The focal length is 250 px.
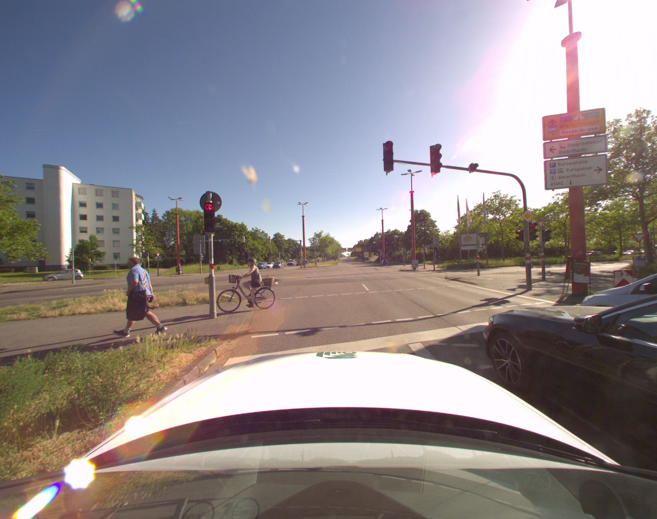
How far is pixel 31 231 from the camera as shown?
115ft

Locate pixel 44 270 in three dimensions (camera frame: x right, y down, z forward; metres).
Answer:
(-56.42, 2.31, 48.01)

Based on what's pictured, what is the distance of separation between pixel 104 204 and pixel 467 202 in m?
73.0

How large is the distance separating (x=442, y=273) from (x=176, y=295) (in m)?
22.0

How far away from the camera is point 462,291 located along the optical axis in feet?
37.4

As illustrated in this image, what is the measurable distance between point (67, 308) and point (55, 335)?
397cm

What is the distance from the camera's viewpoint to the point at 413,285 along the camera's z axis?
13.8 meters

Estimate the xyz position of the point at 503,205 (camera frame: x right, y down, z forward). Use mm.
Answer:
(23820, -7197, 34400)

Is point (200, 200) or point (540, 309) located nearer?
point (540, 309)

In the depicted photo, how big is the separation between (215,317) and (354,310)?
158 inches

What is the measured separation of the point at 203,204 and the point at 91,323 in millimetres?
4420

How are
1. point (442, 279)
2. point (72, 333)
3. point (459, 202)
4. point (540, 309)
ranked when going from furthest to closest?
point (459, 202) → point (442, 279) → point (72, 333) → point (540, 309)

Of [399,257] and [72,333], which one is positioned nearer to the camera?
[72,333]

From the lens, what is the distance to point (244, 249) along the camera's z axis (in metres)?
72.1

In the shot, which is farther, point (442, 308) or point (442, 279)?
point (442, 279)

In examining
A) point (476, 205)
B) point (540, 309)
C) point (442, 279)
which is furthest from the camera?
point (476, 205)

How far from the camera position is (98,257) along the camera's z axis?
4446 cm

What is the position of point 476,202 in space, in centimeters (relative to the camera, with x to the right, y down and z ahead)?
(2239, -857, 3836)

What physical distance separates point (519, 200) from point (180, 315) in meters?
42.2

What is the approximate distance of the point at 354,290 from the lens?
41.0ft

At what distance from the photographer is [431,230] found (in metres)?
63.9

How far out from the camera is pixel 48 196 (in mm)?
47251

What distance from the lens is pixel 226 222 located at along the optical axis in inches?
2559
